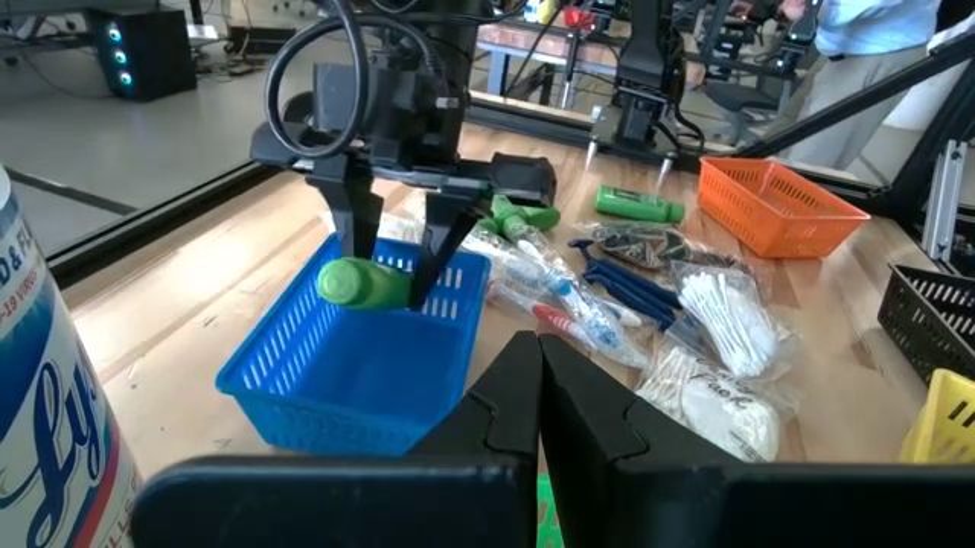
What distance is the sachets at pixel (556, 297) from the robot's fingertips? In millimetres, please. 282 millimetres.
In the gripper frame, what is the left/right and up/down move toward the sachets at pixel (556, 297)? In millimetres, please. Right by 41 millimetres and down by 91 millimetres.
